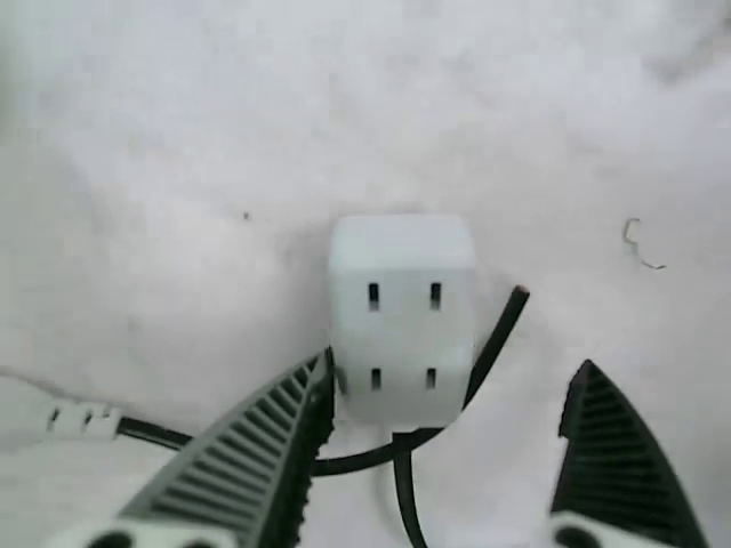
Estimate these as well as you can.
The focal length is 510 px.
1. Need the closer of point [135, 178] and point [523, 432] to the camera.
point [135, 178]
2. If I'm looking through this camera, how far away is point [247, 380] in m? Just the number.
0.141
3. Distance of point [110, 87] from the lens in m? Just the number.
0.101
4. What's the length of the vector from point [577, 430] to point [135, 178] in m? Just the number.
0.104
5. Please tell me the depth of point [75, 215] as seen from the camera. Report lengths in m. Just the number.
0.114
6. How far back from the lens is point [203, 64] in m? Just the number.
0.099
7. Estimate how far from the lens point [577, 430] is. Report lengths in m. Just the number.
0.100
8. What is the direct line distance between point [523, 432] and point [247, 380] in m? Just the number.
0.083
